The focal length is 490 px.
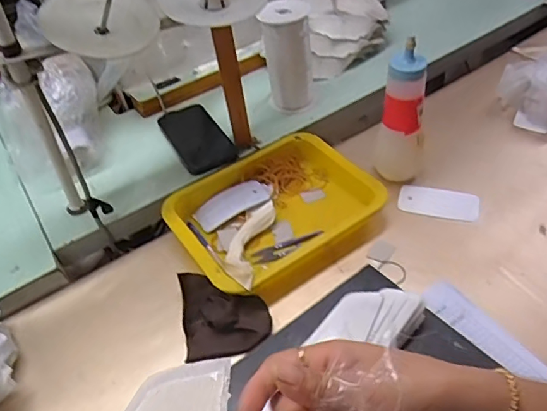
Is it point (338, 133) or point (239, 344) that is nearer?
point (239, 344)

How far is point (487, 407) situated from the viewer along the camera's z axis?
28.4cm

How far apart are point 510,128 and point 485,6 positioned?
0.447 meters

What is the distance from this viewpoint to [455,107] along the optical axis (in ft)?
2.612

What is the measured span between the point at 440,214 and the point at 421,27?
0.729m

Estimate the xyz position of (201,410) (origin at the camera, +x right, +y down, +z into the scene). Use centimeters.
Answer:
(-3.4, 9.8, 23.3)

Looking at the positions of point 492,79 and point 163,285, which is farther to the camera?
point 492,79

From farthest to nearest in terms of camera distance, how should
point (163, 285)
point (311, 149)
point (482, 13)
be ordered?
point (482, 13) > point (311, 149) > point (163, 285)

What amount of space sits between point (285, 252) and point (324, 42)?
0.407 m

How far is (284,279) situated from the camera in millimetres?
597

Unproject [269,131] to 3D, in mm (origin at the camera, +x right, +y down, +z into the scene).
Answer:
(-7, -123, 815)

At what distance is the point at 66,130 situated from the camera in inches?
27.80

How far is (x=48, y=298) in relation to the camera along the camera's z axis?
1.983 ft

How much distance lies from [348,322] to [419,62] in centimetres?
31.8

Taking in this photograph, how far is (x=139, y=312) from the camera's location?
599 mm

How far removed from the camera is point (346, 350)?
1.000 feet

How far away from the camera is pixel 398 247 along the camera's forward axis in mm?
609

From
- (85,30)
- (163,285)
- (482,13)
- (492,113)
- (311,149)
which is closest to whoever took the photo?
(85,30)

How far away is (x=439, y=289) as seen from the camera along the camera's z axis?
0.560m

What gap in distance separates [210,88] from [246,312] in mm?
412

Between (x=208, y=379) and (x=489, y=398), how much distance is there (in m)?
0.166

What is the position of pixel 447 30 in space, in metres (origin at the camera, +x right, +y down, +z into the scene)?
(0.421, -0.423, 1.183)
